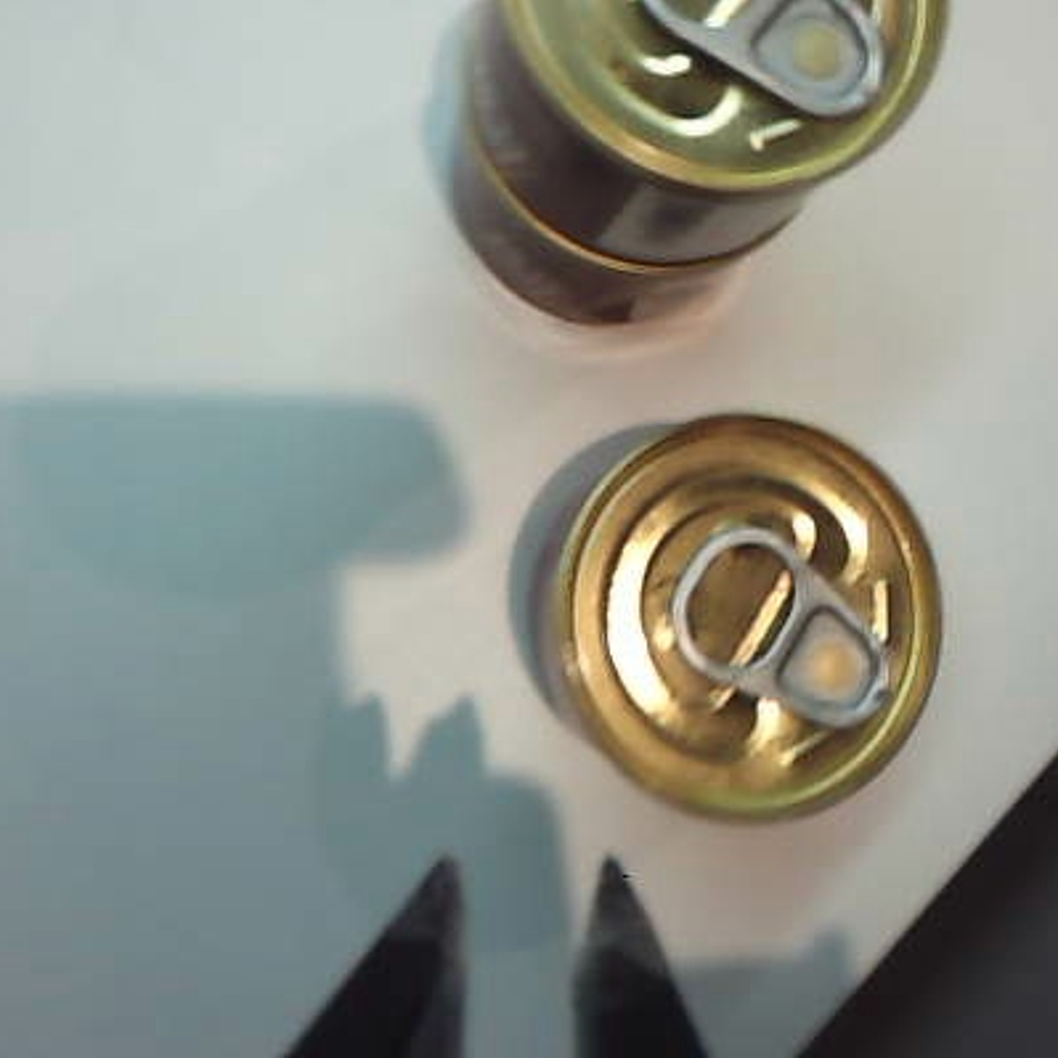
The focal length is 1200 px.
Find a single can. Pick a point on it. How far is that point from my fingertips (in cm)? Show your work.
Where the fingertips would meet: pixel (527, 907), depth ≈ 9.5 cm
Single can: pixel (754, 616), depth ≈ 16.3 cm
Ahead = object depth − fingertip depth = 16.3 − 9.5 = 6.8 cm
Right of the fingertips ≈ 2.4 cm
Down from the fingertips ≈ -1.2 cm
Distance = √(ahead² + right² + down²) = √(6.8² + 2.4² + (-1.2)²) = 7.3 cm
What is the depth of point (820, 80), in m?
0.139
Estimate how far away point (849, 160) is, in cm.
13.9
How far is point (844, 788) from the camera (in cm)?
15.9
